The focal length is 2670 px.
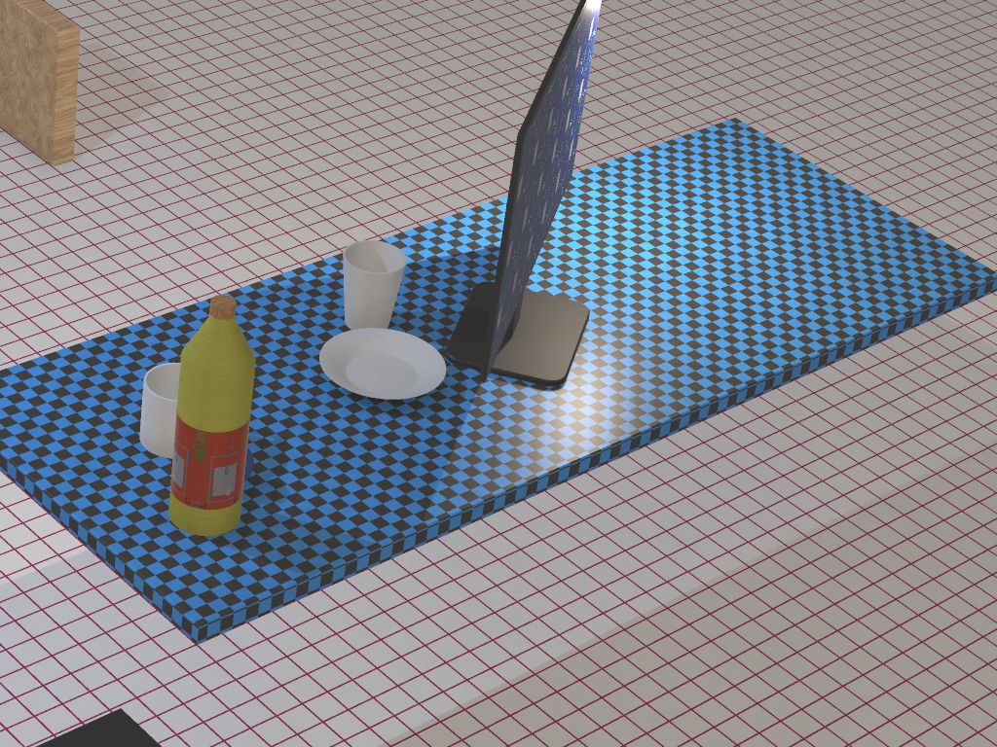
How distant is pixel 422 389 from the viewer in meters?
3.544

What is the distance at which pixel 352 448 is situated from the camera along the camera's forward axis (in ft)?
11.272

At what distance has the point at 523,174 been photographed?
329.5cm

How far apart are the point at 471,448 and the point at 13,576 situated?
95.9 centimetres

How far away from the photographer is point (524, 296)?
3.783 meters

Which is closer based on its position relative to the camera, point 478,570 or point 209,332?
point 209,332

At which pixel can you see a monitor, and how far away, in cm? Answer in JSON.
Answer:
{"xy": [528, 220], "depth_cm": 346.4}

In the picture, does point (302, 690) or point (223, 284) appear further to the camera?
point (223, 284)

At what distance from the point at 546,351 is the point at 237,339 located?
0.663 meters

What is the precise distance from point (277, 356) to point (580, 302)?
46.5cm

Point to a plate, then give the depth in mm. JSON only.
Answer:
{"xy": [383, 363], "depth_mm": 3603}

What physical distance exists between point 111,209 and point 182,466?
1.899 meters

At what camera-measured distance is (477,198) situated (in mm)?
5235

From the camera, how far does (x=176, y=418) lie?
318.8 centimetres

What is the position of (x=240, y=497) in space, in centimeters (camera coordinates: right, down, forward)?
(-31.5, 15.1, 324.7)

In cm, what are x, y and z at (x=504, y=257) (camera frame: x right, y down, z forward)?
(0.8, -14.4, 330.9)

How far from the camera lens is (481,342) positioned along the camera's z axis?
3667 millimetres

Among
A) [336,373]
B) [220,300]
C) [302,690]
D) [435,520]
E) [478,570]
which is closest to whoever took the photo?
[220,300]

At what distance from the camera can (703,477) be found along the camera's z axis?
14.913 feet
